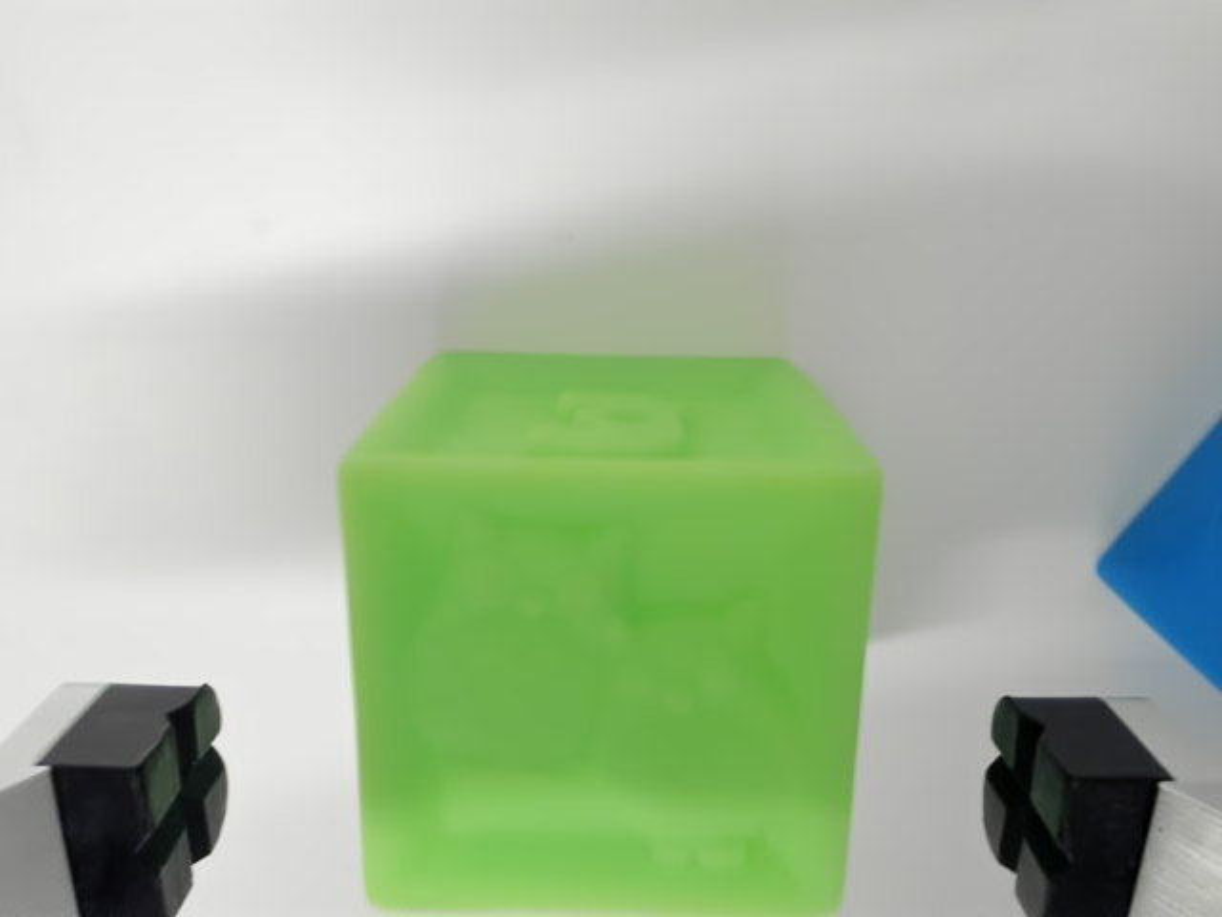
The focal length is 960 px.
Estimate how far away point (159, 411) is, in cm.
15.0
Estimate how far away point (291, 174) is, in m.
0.140
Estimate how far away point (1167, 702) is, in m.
0.162
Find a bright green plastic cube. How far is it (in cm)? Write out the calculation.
Pixel: (613, 553)
Endpoints: (353, 629), (866, 638)
Span in the image = √((866 − 353)² + (638 − 629)²) = 513 px
Actual span ≈ 5.3 cm
Distance = focal length × actual span ÷ span in the image = 960 × 5.3 ÷ 513 = 9.9 cm
